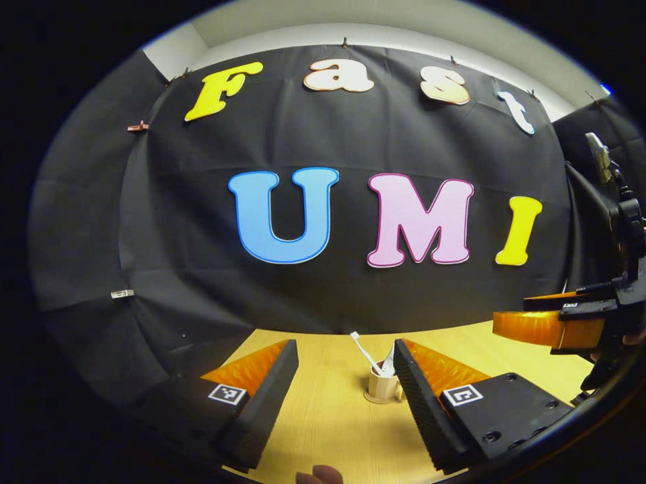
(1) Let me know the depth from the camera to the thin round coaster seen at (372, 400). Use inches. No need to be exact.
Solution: Roughly 15 inches.
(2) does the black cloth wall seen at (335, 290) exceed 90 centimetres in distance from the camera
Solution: Nope.
